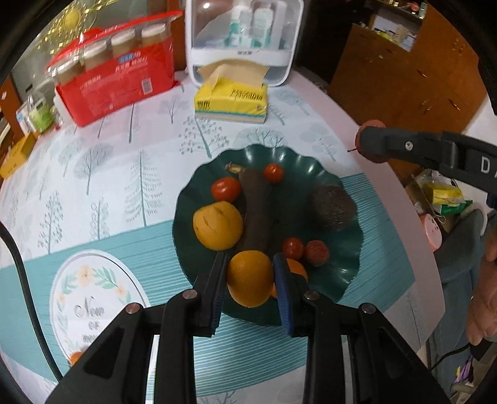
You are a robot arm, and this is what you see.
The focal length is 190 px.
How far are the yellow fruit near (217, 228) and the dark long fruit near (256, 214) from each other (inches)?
1.9 in

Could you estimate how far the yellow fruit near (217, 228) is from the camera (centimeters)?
18.2 cm

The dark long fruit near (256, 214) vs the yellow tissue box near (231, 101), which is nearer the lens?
the dark long fruit

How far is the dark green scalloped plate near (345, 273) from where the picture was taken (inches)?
7.9 in

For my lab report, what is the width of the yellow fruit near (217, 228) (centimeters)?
5.1 cm

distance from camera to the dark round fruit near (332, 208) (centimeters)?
20.3 cm

